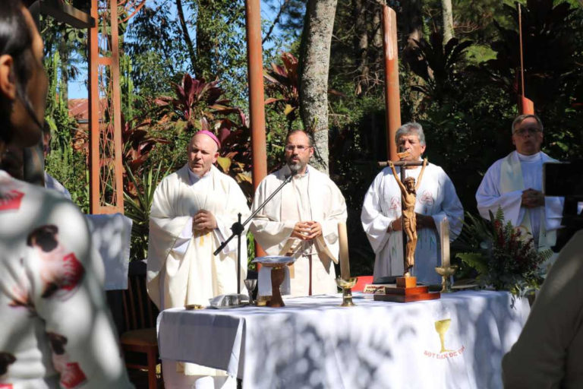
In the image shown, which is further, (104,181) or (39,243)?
(104,181)

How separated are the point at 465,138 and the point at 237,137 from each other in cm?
321

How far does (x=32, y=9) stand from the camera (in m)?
2.58

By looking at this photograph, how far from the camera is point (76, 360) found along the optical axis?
128cm

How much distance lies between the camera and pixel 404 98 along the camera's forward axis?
13.6 metres

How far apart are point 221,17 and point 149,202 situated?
750 centimetres

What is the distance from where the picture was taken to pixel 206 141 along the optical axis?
6617 mm

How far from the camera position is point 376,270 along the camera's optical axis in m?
6.82

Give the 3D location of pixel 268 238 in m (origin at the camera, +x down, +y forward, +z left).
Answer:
(0.36, 6.37, 0.19)

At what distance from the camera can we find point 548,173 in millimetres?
1820

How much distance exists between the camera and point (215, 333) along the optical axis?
162 inches

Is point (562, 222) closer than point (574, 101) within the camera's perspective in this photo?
Yes

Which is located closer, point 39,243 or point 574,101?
point 39,243

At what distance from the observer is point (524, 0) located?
14.8m

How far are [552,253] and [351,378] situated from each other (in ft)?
7.69

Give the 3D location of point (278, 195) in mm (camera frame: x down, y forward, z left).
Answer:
(10, 6691, 113)

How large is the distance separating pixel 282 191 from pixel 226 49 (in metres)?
10.2

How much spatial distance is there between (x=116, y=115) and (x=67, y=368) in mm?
8304

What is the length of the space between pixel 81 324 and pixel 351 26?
20458 mm

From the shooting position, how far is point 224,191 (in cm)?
680

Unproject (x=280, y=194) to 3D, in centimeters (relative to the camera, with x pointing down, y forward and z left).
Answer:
(0, 671, 9)

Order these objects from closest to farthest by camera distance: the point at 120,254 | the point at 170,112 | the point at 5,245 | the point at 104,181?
the point at 5,245
the point at 120,254
the point at 104,181
the point at 170,112

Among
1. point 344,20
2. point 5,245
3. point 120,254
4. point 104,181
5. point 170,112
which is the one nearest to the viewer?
point 5,245
